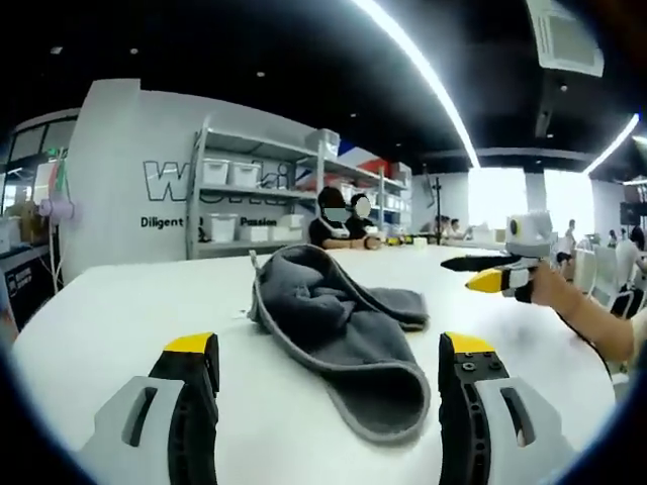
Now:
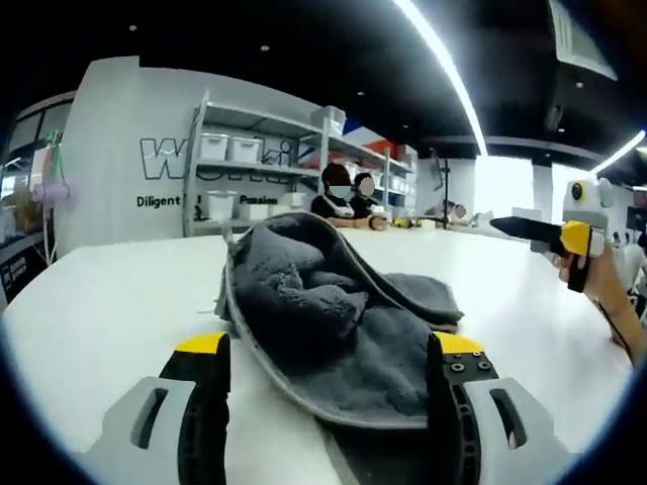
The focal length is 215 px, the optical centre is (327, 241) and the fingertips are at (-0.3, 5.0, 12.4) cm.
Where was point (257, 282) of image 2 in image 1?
[281, 293]
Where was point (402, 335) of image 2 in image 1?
[379, 329]
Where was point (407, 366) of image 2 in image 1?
[380, 346]
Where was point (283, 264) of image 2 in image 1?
[297, 282]
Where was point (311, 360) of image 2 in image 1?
[318, 343]
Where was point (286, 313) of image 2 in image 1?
[301, 312]
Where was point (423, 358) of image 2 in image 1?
[392, 344]
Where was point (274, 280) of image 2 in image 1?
[293, 292]
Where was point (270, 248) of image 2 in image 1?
[285, 271]
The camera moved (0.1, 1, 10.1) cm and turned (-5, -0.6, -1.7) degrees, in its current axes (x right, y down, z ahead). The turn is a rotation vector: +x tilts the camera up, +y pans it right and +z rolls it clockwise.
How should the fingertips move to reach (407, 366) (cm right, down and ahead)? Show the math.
Match in image 1: (380, 346)
Lens distortion: too large to triangulate
Depth ≈ 13.0 cm
Right of the camera ≈ 5.9 cm
Down from the camera ≈ 9.1 cm
Offset = (right, down, depth) - fingertips = (5.9, 9.1, 13.0) - (-0.3, 5.0, 12.4) = (6.2, 4.1, 0.6) cm
Between the fingers? no
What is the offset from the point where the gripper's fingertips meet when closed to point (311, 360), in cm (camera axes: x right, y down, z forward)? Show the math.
Match in image 1: (318, 343)
Lens distortion: large, but it has little effect on this depth
Corrected for the turn = (318, 343) rotated by (5, 0.6, 1.7) degrees = (318, 321)
Parallax in y = 321 - 360 = -39 px
Pixels from centre = 321 - 241 = 80 px
Depth = (focal length × move down - pixels from centre × move ahead) / parallax = (215 × 1 - 80 × 10.1) / (-39) = (215 - 808) / (-39) = -593 / (-39) = 15.2 cm
Right of the camera ≈ -1.2 cm
Down from the camera ≈ 9.4 cm
Offset = (right, down, depth) - fingertips = (-1.2, 9.4, 15.2) - (-0.3, 5.0, 12.4) = (-0.9, 4.4, 2.8) cm
Between the fingers? no
